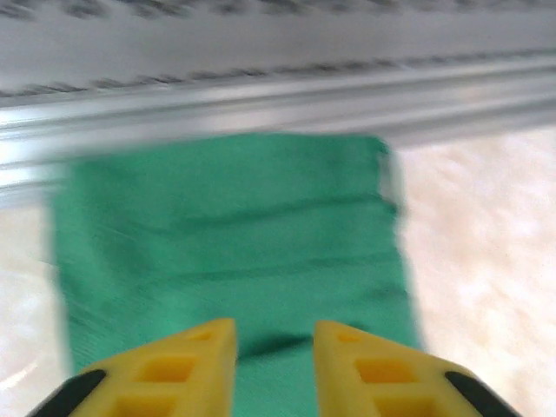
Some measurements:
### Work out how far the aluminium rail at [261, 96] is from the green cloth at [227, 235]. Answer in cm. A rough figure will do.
12 centimetres

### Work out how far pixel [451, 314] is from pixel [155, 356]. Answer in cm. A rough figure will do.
24 centimetres

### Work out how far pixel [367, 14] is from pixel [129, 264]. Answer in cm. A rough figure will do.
18 centimetres

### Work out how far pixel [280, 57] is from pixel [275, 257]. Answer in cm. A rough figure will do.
13 centimetres

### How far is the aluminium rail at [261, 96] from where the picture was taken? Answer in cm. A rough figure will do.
24 centimetres

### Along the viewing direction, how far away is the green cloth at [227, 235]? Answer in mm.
175 millimetres

